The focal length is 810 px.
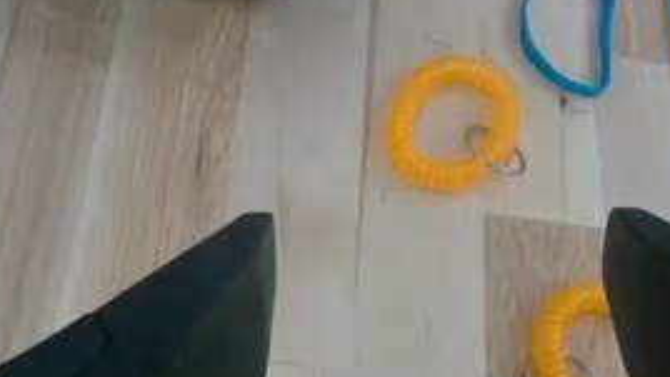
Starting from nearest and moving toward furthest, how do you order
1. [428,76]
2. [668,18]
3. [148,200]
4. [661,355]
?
[661,355] → [148,200] → [428,76] → [668,18]

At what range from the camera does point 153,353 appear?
2.71 inches

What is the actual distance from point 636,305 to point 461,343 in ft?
0.561

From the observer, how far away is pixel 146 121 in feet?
0.884

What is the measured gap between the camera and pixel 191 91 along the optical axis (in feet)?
0.905

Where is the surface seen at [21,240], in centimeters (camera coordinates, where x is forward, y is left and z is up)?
(24.9, 9.3, -1.5)

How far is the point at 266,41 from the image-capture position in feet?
0.947

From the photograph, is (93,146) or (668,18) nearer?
(93,146)

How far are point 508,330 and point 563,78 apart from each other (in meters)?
0.100

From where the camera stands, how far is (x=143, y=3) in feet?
0.933

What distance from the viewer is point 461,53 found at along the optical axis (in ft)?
0.993

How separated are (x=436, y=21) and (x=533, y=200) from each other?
0.078 meters

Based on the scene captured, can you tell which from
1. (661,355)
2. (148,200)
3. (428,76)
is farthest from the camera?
(428,76)

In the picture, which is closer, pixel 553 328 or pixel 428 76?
pixel 553 328

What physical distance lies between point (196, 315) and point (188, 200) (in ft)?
0.624

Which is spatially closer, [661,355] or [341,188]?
[661,355]

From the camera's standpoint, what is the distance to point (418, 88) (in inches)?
11.39

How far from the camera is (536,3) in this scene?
0.319 metres

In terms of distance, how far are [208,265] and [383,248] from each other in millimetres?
185

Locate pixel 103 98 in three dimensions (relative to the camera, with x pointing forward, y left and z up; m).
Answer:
(0.269, 0.076, 0.030)

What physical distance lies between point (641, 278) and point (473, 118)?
0.202 meters

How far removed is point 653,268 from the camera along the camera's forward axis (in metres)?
0.091

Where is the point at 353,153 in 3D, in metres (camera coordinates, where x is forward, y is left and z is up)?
(0.280, -0.007, 0.012)
